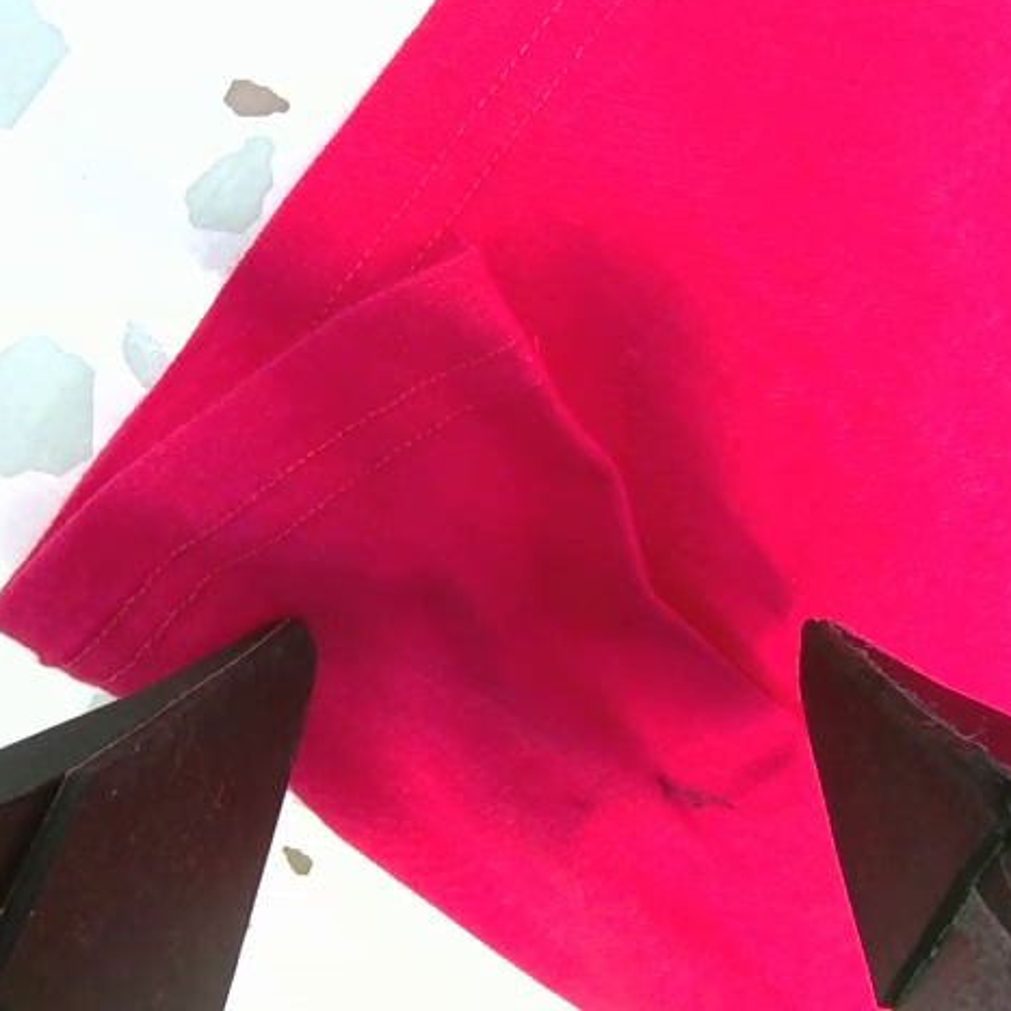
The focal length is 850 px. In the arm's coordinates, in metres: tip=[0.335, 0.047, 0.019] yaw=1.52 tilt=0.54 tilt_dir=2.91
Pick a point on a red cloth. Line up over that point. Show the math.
Red cloth: pixel (698, 312)
Going straight down, the gripper lands at: (549, 622)
Error right in the image ~ 0.026 m
Error up in the image ~ 0.054 m
Image right, in the arm's axes = (cos(yaw), sin(yaw)) = (cos(1.52), sin(1.52)) = (0.051, 0.999)
Image up, in the arm's axes = (-sin(yaw), cos(yaw)) = (-0.999, 0.051)
Move = error right * image right + error up * image up = 0.026 * (0.051, 0.999) + 0.054 * (-0.999, 0.051) = (-0.053, 0.029) m
Goal = tip + move = (0.335, 0.047) + (-0.053, 0.029) = (0.282, 0.076) m
Length of the move = sqrt((-0.053)**2 + 0.029**2) = 0.060 m
Lined up before the move (within 0.02 m)? 0.060 >= 0.02, so no
